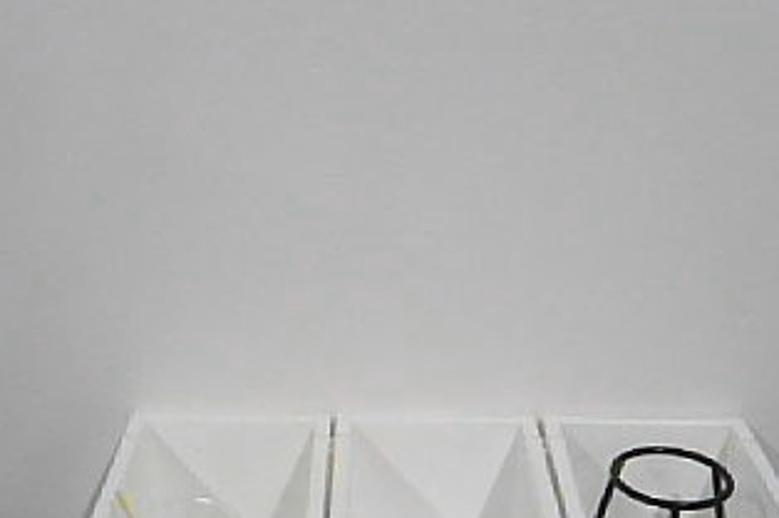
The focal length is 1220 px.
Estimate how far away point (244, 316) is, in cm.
90.8
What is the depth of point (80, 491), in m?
0.964
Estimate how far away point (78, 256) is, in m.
0.885
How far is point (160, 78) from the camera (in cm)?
83.4
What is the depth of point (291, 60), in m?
0.831
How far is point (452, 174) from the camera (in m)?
0.861
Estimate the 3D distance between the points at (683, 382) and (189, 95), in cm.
41.9
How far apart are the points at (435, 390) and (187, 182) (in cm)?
24.1
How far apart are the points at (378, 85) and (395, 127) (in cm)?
3.2
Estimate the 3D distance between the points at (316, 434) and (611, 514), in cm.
23.7
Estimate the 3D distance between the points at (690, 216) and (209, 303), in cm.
35.4
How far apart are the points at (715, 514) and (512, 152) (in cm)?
32.4
